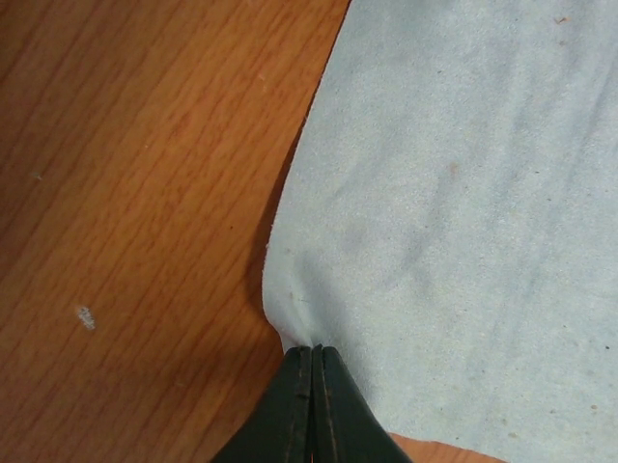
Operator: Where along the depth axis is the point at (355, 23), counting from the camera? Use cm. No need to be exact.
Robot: ~9 cm.
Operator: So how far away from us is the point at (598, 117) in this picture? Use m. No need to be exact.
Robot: ~0.10 m.
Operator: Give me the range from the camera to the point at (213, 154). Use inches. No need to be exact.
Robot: ~4 in.
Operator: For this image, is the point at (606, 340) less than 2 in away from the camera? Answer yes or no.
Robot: No.
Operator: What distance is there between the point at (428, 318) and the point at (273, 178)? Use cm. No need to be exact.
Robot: ~6 cm.
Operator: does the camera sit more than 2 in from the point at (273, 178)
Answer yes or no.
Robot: Yes.
